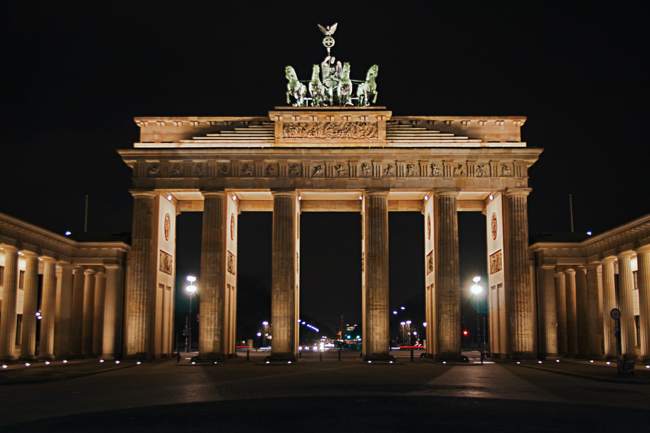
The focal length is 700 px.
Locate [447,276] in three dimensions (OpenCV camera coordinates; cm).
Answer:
(832, 408, 4762)

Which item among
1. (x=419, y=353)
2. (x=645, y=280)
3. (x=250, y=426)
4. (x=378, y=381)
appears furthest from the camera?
(x=419, y=353)

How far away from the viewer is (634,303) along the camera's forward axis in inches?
2136

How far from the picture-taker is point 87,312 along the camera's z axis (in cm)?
5453

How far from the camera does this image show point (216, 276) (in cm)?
4762

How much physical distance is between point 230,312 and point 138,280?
25.9 ft

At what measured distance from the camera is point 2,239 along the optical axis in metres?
41.7

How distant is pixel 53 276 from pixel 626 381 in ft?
129

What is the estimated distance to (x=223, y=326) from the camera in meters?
47.3

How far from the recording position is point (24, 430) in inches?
600

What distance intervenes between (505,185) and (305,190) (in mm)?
13764

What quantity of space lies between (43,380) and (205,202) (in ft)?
69.0

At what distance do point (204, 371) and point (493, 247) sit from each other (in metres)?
25.1

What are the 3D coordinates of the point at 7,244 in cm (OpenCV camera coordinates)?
(-1925, 169, 4234)

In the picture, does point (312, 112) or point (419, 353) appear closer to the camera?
point (312, 112)

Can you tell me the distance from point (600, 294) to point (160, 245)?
3215 centimetres

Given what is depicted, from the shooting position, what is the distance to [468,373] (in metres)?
34.8

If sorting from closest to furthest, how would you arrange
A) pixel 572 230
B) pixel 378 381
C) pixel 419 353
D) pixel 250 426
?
pixel 250 426, pixel 378 381, pixel 572 230, pixel 419 353

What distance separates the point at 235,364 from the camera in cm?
4584

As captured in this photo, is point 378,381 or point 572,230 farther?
point 572,230

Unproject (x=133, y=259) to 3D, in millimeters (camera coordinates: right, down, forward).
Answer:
(-13019, 2937, 47625)

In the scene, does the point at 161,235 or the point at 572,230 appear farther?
the point at 572,230

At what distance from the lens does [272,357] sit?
46.2 meters
